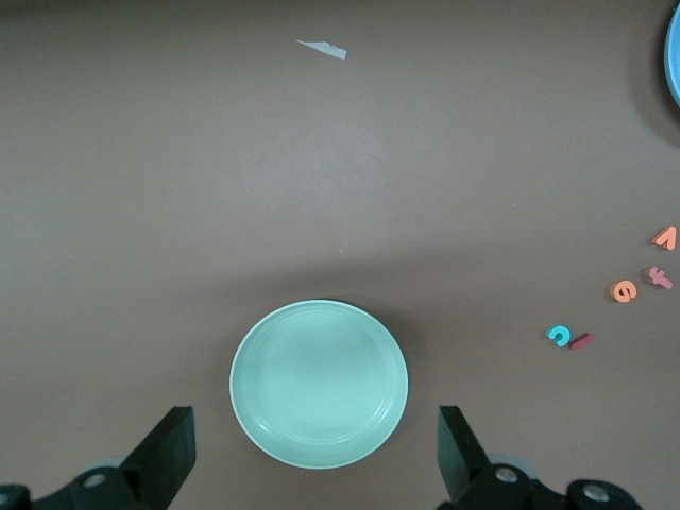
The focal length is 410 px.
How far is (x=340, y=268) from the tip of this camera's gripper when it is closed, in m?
0.307

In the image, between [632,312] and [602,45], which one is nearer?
[602,45]

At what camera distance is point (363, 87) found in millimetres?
443

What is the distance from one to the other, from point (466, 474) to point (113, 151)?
1.553 feet

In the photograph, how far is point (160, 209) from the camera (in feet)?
1.493

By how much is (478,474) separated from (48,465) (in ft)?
1.882

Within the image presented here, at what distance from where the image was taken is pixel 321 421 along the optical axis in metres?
0.481

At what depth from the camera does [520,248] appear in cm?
46.7

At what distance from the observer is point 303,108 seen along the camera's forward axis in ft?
1.459

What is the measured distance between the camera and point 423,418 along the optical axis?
1.603 ft

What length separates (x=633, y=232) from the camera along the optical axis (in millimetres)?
467

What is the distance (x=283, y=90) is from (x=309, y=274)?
0.202 m

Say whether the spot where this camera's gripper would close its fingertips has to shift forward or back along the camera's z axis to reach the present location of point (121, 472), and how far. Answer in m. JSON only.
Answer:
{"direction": "back", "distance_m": 0.054}

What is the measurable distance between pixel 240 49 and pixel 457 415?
0.433 metres

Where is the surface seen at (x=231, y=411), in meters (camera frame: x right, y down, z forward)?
(-0.132, 0.180, 0.484)

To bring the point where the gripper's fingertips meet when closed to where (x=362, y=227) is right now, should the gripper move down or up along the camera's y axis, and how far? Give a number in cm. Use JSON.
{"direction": "up", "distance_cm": 9.8}

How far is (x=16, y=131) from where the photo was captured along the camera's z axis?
0.442 meters

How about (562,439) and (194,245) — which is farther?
(562,439)

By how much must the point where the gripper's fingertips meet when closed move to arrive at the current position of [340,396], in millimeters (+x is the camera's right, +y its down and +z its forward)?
(7, 97, 314)

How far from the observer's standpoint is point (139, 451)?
0.118 metres

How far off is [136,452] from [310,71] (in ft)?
1.357

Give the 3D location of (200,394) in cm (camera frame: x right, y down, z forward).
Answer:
(-16.8, 15.8, 48.1)

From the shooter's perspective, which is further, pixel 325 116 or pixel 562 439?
pixel 562 439

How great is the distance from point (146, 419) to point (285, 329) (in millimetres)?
201

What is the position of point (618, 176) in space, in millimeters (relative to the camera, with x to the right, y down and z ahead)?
(310, -93, 459)
